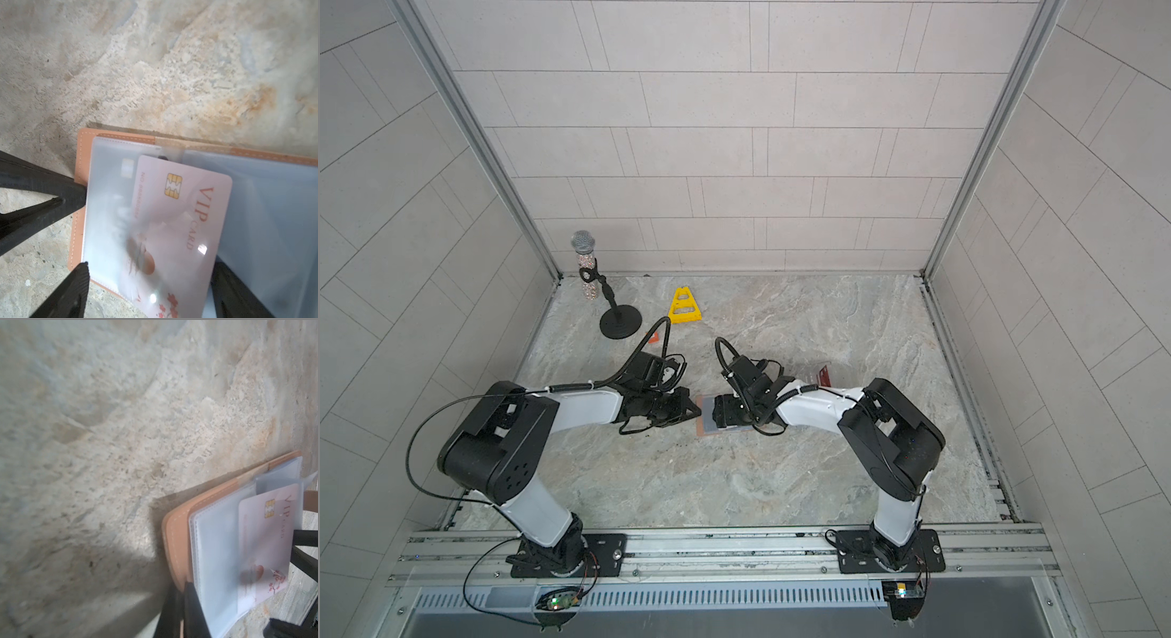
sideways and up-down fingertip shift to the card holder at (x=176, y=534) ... Left: 0.1 cm, up: 3.3 cm
